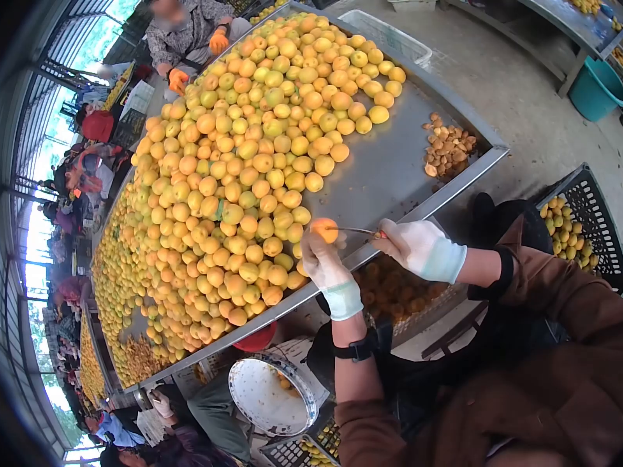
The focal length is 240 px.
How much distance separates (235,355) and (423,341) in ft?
2.671

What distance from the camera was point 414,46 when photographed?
59.3cm

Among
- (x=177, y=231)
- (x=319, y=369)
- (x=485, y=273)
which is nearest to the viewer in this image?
(x=485, y=273)

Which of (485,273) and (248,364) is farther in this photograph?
(248,364)

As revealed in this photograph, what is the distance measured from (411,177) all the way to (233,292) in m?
0.439

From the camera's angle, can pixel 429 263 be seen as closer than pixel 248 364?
Yes

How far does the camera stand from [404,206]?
0.448 m

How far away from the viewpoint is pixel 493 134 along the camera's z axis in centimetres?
33.5

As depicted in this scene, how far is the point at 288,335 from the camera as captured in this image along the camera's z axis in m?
0.951

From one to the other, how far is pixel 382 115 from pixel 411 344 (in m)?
0.774

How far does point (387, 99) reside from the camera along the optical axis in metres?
0.455

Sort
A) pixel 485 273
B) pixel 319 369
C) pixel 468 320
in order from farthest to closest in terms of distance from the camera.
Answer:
pixel 468 320 → pixel 319 369 → pixel 485 273

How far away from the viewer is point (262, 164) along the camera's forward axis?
0.499 meters

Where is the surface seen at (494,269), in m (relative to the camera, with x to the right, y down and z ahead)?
(0.253, 0.054, 0.259)

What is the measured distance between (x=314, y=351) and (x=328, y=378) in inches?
2.87

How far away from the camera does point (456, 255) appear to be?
0.285 meters

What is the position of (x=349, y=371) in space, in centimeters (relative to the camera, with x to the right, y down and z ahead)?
(5.7, 22.7, 34.0)

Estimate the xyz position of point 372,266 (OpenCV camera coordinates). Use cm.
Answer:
(19.3, 10.5, 74.1)

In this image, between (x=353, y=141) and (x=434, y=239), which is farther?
(x=353, y=141)

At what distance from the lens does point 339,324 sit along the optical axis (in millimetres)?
351

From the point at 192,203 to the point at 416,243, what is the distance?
18.08 inches

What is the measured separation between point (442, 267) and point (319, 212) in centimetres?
30.5

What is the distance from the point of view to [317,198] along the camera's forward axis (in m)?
0.537
